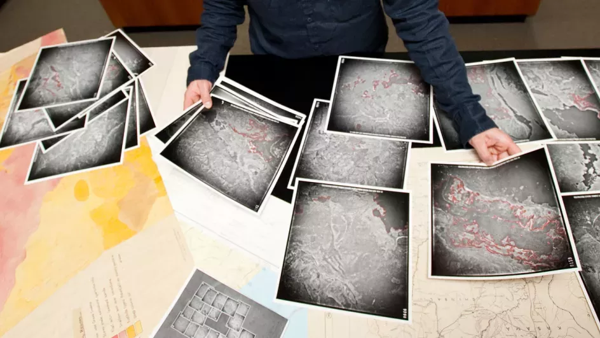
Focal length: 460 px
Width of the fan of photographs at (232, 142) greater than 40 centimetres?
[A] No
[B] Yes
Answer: [A] No
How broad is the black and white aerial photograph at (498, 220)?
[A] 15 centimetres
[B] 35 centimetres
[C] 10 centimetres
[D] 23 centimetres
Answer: [D] 23 centimetres
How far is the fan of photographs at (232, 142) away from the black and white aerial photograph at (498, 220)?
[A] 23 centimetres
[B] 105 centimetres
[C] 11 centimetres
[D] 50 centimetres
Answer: [D] 50 centimetres
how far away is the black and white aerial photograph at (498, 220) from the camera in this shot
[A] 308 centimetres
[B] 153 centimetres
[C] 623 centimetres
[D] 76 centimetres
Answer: [D] 76 centimetres
